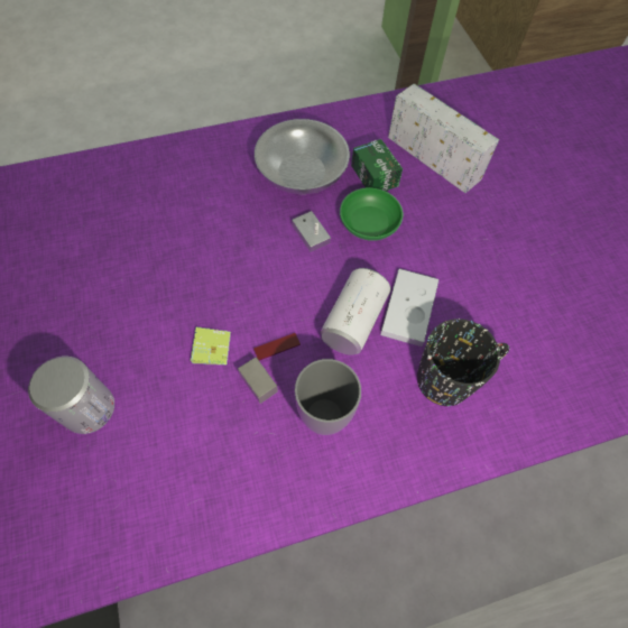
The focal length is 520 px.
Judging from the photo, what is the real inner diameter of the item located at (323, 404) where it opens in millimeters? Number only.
78

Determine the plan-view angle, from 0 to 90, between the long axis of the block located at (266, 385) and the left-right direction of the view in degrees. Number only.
54

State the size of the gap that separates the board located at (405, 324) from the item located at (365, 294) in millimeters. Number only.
9

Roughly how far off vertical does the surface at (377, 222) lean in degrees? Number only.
90

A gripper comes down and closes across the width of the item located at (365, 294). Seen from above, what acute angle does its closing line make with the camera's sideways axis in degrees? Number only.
23

